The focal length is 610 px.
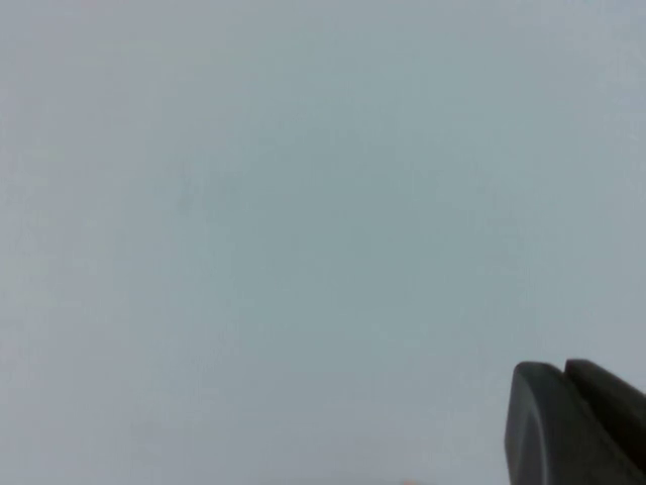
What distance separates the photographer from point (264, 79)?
39.5cm

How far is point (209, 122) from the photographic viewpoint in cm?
39.8

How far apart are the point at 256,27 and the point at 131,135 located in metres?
0.11

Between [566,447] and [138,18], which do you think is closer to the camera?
[566,447]

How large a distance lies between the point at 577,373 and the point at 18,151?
39.3 centimetres

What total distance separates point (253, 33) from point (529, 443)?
349 mm

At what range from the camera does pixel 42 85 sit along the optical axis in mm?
400

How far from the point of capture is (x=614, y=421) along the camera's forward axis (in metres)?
0.09

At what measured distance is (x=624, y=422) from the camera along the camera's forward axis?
8.9cm

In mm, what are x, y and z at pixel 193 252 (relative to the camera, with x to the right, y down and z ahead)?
(-83, 1, 403)

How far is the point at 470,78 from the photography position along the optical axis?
1.281 feet

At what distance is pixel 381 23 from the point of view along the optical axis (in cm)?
39.1

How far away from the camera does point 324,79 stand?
393 millimetres

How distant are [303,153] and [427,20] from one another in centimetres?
11.4

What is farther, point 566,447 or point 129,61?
point 129,61

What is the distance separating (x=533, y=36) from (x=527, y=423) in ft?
1.13

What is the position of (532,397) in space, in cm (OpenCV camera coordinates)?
(3.4, 2.3, 9.8)

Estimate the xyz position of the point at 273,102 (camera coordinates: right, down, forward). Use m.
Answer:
(-0.029, -0.096, 0.395)

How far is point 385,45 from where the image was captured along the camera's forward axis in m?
0.39

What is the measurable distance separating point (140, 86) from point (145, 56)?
0.02 m
